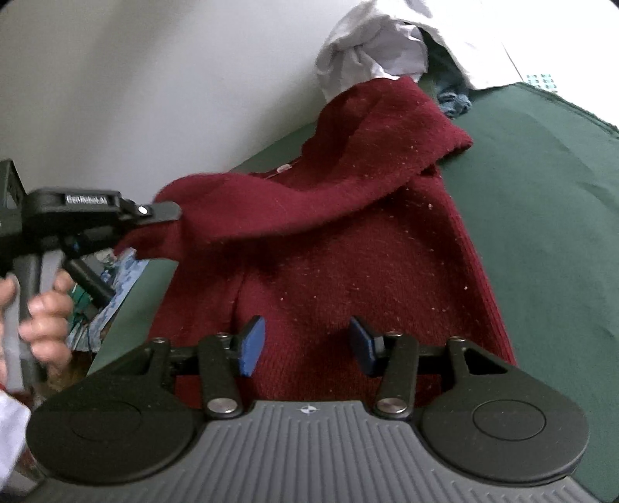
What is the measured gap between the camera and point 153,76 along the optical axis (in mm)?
556

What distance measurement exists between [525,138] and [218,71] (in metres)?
0.648

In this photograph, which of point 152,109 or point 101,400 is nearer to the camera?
point 101,400

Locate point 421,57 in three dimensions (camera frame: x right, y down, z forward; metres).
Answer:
(0.155, -0.260, 0.301)

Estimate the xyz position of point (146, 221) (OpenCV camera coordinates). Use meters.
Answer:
(-0.130, -0.022, 0.200)

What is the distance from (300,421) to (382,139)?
245mm

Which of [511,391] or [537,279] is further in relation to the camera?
[537,279]

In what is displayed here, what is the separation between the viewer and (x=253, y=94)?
0.605m

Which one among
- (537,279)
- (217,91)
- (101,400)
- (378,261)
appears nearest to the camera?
(101,400)

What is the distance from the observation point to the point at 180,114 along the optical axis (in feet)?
2.070

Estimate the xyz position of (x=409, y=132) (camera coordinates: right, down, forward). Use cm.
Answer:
(9.0, -10.4, 22.7)

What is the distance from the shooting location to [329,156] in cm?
35.6

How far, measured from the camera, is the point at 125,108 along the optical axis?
1.976 ft

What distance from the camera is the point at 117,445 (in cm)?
3.4

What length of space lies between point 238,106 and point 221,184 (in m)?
0.503

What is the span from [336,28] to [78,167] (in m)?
0.901

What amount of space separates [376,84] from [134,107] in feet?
2.190

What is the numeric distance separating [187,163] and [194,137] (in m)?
0.083

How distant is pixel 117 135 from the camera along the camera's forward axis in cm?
65.1

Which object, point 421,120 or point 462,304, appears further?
point 421,120

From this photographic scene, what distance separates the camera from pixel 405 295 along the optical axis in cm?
14.2

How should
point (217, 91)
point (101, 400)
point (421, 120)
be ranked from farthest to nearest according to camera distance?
point (217, 91), point (421, 120), point (101, 400)

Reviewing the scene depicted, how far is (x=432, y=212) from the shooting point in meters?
0.178
